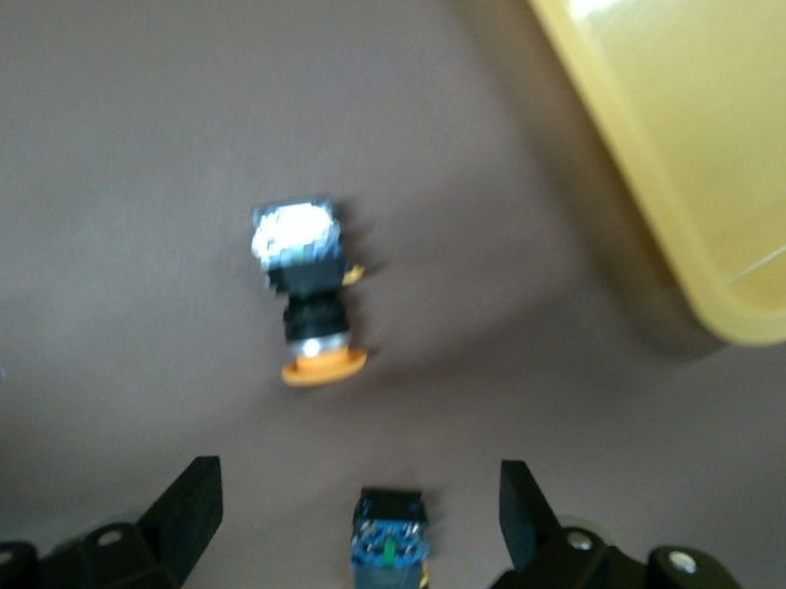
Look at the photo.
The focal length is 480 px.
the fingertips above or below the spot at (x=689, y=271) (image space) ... below
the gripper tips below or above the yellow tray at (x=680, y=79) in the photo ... below
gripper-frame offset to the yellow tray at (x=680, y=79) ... 5.7 in to the right; 6.1 in up; 2.9 in forward
